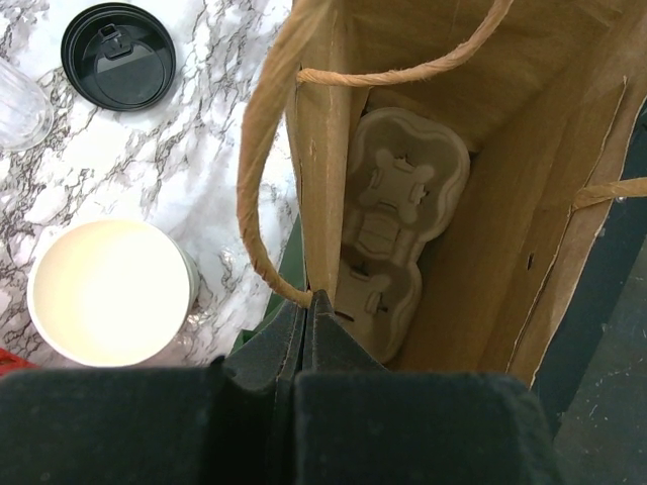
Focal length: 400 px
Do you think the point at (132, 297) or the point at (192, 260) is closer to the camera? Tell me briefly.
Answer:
Pretty sure it's the point at (132, 297).
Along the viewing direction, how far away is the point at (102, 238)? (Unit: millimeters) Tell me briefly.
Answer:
229 mm.
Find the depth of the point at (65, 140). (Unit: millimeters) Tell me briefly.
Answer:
Roughly 345 mm from the viewpoint.
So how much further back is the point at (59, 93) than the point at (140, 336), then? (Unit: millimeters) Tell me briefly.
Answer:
About 117 mm further away.
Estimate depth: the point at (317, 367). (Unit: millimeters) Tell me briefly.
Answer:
Its depth is about 77 mm.
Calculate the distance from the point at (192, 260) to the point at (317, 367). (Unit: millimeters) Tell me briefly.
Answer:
They're about 277 mm apart.
